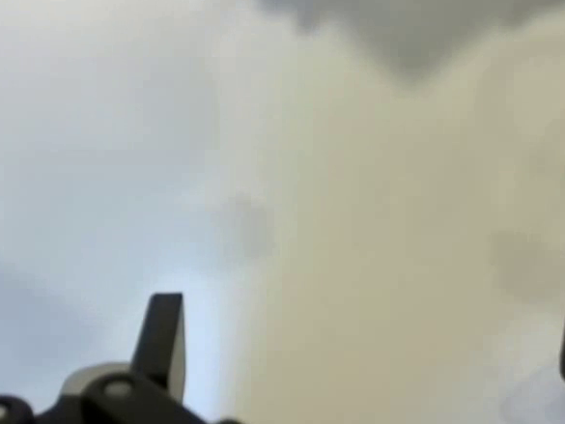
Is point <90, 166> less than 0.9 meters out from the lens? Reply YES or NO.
YES
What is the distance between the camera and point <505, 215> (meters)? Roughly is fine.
0.41 meters
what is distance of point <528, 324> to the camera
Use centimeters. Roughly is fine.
45 centimeters
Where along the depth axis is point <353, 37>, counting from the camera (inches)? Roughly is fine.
14 inches
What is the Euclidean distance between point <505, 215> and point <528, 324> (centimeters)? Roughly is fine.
8 centimeters
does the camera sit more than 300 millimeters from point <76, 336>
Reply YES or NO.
YES
